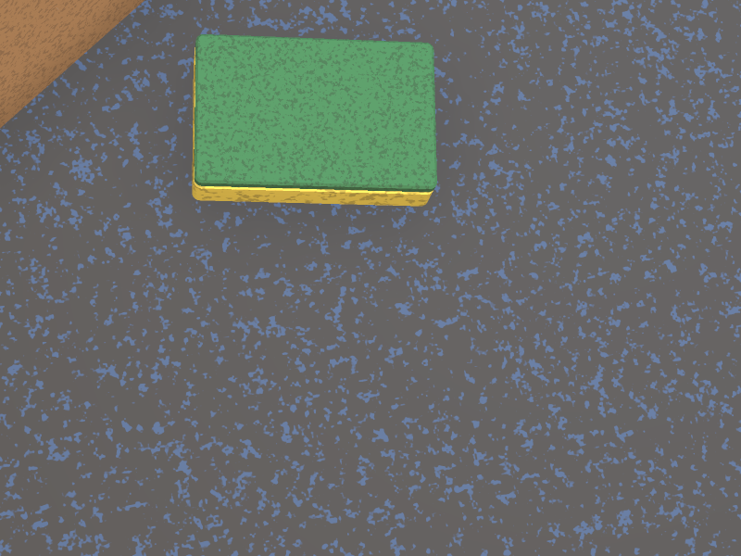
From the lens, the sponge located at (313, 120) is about 75.2 centimetres away.
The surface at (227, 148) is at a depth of 74.4 centimetres.
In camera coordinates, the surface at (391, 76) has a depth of 76.2 centimetres.
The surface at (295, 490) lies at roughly 73.7 centimetres from the camera.
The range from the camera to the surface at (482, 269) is 77.2 centimetres.
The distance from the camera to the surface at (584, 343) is 77.0 centimetres.
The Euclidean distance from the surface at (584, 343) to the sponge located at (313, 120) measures 14.5 centimetres.
